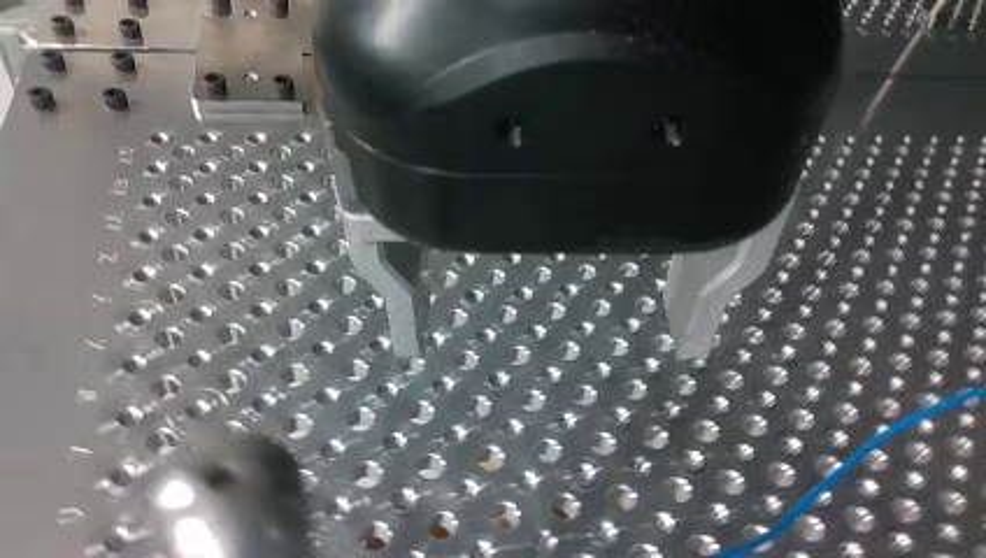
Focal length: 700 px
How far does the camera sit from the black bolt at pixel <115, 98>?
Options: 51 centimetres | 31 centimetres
31 centimetres
